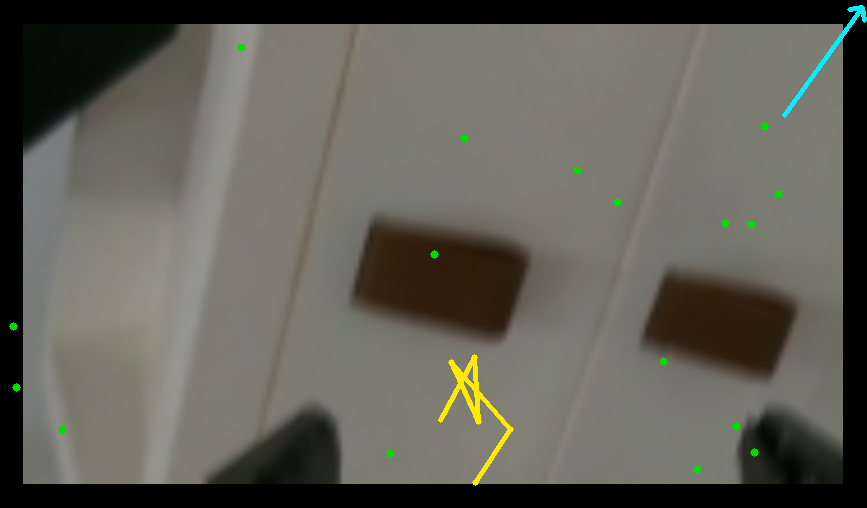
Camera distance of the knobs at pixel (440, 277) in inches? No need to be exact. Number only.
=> 9
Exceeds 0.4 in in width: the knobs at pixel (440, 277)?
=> Yes
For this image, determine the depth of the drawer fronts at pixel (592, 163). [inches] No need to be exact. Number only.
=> 9
